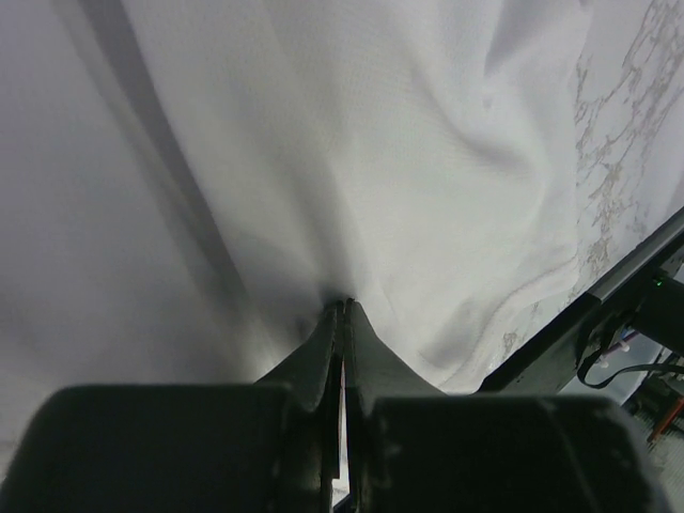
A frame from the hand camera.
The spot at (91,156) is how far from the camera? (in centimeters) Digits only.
8.4

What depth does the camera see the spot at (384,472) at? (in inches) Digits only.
1.3

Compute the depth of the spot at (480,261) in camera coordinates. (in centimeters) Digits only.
20.3

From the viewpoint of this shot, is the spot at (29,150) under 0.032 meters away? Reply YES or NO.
NO

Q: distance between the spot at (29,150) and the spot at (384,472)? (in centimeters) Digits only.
8.5

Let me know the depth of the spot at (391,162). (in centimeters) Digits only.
13.4

